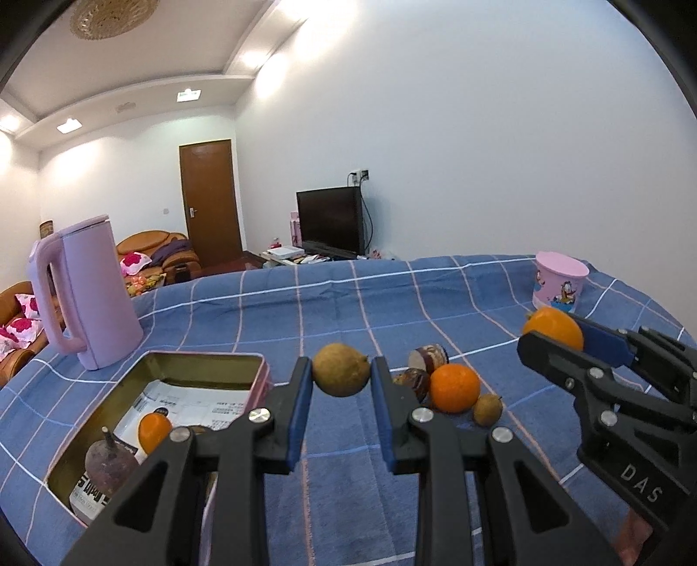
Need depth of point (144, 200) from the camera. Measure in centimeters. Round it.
approx. 299 centimeters
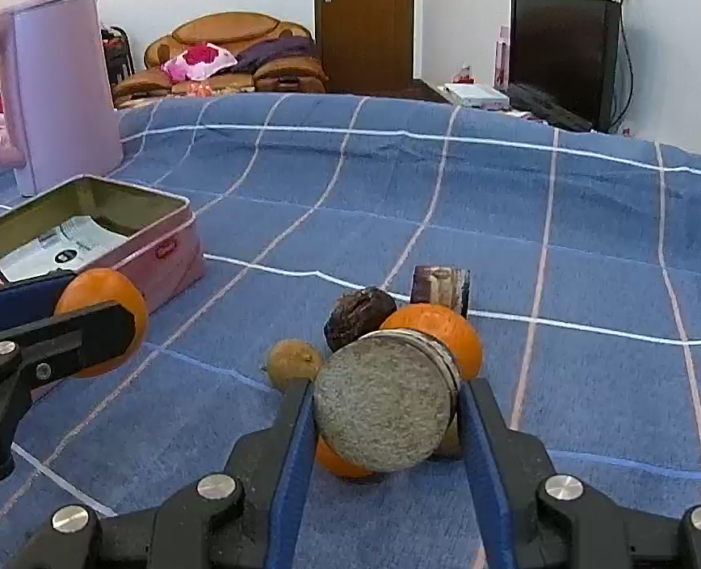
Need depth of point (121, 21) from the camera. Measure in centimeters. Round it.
approx. 359 centimeters
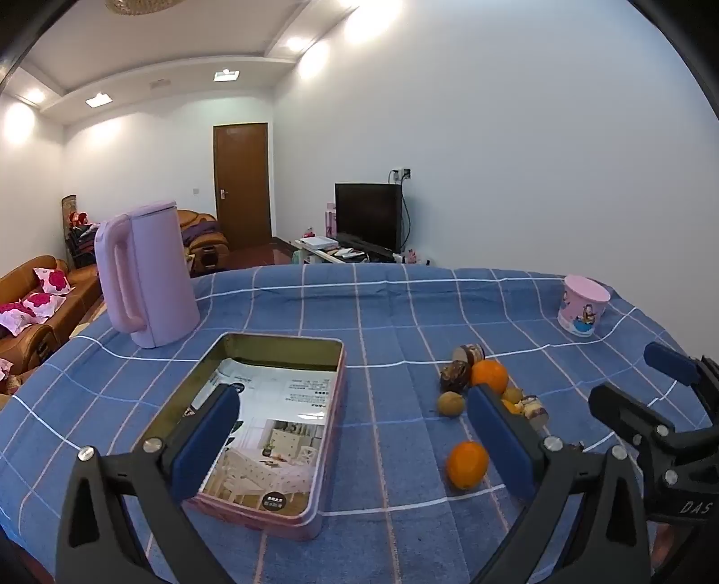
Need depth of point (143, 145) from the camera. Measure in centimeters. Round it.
approx. 264 centimeters
